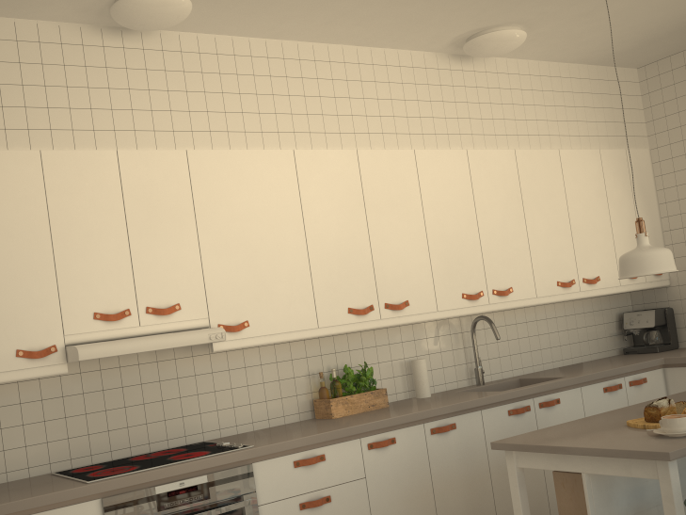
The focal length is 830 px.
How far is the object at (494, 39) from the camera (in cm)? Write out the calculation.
Endpoints: (462, 46), (525, 39)
Actual size ≈ 35.5 cm
Apparent size = √((525 - 462)² + (46 - 39)²) = 63 px
Depth = focal length × actual size / apparent size = 830 × 35.5 / 63 = 467.7 cm
